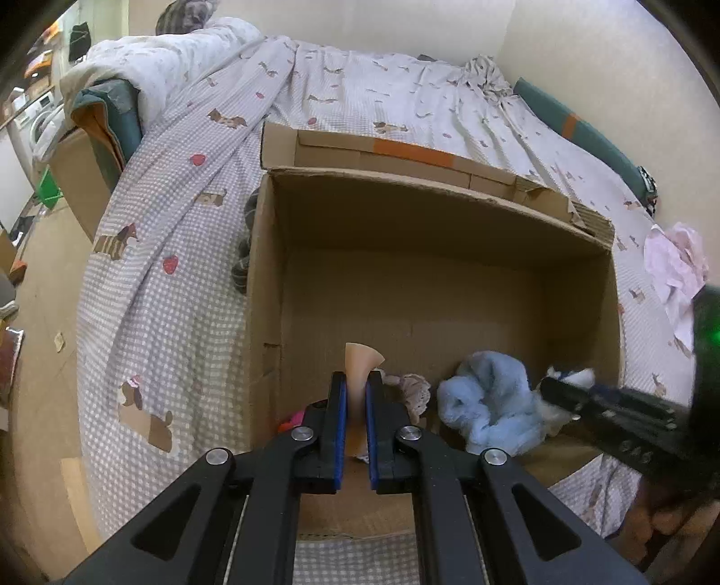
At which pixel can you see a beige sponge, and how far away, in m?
[360,360], 0.119 m

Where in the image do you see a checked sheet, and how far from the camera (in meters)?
(180,252), 0.254 meters

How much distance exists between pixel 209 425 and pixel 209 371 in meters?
0.047

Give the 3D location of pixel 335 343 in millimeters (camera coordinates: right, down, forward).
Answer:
(-17, 29, 213)

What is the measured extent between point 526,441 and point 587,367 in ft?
0.363

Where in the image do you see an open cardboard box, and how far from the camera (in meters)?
(432, 216), 0.161 meters

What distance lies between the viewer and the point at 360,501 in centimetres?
13.7

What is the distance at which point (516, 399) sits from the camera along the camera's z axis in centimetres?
17.4

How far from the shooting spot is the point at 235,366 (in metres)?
0.211

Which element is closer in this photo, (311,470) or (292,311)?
(311,470)

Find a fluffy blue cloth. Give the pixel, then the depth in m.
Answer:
[486,401], 0.190 m

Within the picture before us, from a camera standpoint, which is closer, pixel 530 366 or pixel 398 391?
pixel 398 391

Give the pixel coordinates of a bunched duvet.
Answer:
[171,68]

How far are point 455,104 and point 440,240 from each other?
884mm

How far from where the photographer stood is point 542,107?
2.744 ft

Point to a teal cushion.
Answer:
(581, 131)

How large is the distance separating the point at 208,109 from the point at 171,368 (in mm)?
426

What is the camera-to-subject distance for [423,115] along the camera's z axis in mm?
571

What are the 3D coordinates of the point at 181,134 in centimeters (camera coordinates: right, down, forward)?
(-26.9, -26.4, 30.2)

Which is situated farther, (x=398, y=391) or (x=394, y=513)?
(x=398, y=391)

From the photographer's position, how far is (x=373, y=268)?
0.746 feet

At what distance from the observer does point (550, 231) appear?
0.518 ft

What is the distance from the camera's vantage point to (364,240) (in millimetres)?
204
